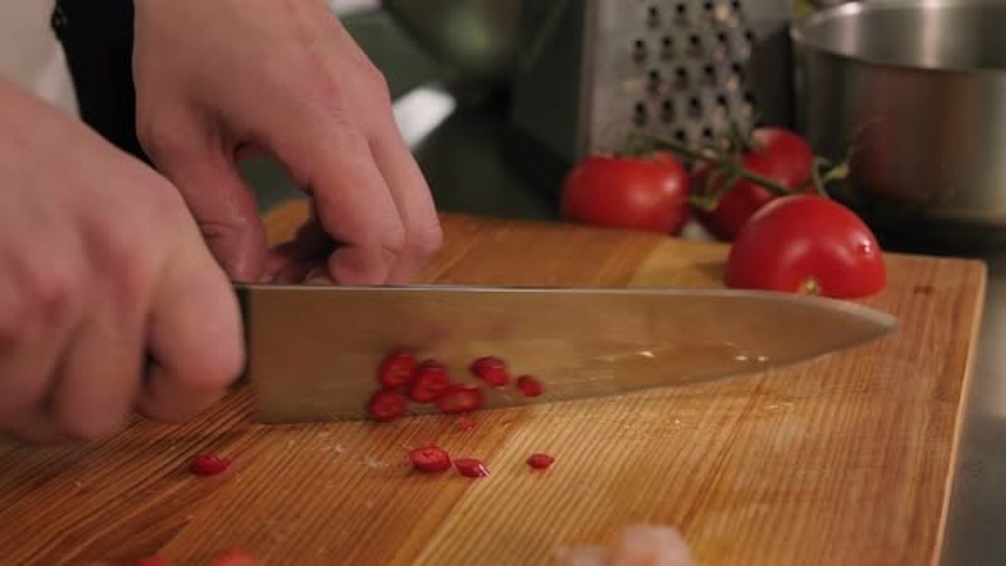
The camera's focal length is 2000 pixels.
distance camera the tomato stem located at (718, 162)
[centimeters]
86.5 cm

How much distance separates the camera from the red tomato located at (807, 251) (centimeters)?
76.1 cm

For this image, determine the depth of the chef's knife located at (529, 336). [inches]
26.1 in

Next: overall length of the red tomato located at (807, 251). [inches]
2.2 in

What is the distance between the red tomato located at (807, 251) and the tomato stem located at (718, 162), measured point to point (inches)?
4.5 in

